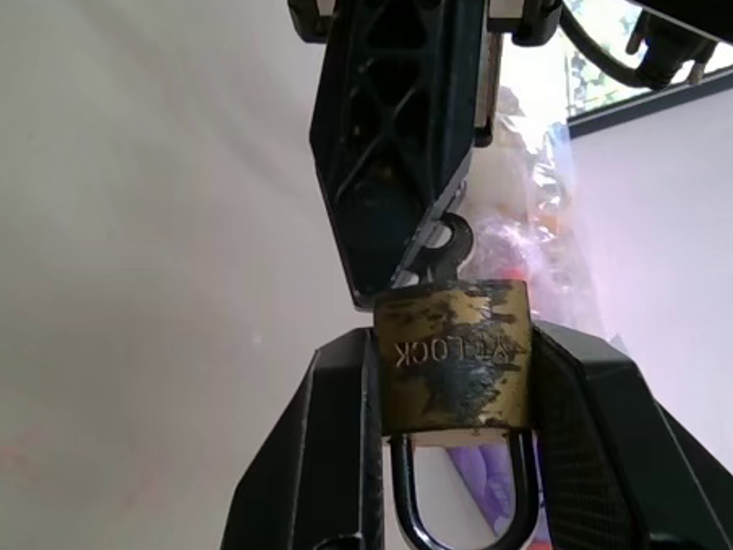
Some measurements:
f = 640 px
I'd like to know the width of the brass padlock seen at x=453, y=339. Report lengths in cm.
~2.2 centimetres
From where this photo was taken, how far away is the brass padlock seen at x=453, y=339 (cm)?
~9.0 centimetres
